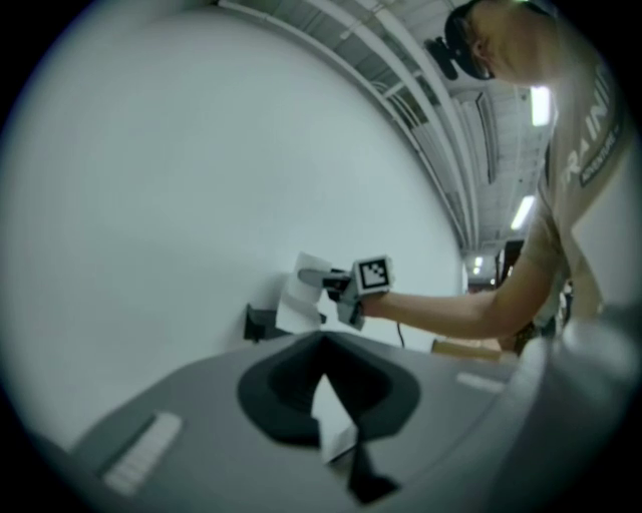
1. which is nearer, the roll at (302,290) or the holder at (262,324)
The holder
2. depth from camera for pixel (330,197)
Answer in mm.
501 mm
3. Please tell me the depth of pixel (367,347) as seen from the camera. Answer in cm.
7.6 cm
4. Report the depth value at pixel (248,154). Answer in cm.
33.5 cm
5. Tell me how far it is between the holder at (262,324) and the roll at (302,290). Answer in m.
0.111 m
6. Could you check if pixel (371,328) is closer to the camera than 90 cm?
Yes
